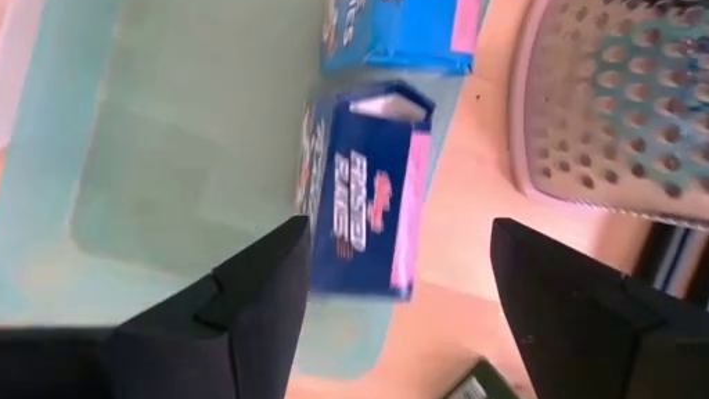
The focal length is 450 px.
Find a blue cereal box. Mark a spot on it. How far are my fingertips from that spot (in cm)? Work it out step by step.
Where the fingertips would meet: at (407, 237), depth ≈ 10.9 cm
Blue cereal box: at (367, 122), depth ≈ 15.4 cm
Forward = object depth − fingertip depth = 15.4 − 10.9 = 4.5 cm
Right of the fingertips ≈ -0.9 cm
Down from the fingertips ≈ -3.1 cm
Distance = √(forward² + right² + down²) = √(4.5² + (-0.9)² + (-3.1)²) = 5.5 cm
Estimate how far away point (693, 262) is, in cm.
33.5
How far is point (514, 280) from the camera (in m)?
0.09
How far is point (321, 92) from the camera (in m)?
0.28
